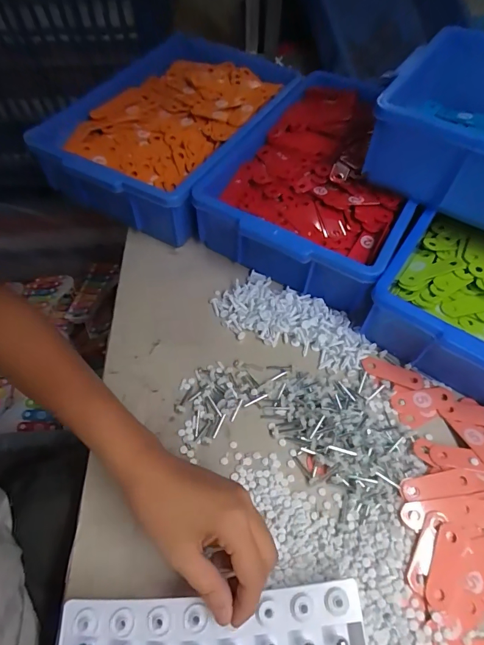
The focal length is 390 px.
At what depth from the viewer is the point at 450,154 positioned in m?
0.395

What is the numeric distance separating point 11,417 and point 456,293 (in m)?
0.873

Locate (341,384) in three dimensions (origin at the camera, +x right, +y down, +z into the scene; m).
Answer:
(0.111, 0.070, 0.437)

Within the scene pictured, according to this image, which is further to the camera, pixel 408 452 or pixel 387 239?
pixel 387 239

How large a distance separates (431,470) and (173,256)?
0.395 meters

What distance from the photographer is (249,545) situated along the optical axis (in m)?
0.273

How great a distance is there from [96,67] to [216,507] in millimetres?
885

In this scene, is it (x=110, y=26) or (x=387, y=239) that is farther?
(x=110, y=26)

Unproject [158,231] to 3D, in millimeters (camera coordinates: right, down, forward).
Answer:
(-115, -124, 532)

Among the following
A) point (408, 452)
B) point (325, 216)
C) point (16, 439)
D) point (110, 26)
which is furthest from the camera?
point (110, 26)

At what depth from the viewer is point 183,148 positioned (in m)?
0.539

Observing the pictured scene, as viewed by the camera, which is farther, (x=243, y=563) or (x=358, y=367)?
(x=358, y=367)

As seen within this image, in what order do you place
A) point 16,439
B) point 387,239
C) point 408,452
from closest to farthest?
point 408,452
point 387,239
point 16,439

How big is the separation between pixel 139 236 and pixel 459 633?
54.0 centimetres

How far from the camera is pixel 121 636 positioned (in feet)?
0.945

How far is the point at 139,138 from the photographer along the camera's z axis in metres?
0.558

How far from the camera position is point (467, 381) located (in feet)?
1.371

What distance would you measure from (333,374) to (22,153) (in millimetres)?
991

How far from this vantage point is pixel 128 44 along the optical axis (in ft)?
2.515

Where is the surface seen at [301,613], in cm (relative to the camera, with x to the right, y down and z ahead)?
(4.5, 22.3, 29.7)

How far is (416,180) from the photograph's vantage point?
43.9 cm

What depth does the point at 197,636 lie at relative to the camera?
0.292 m

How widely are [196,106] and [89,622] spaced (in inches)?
24.07
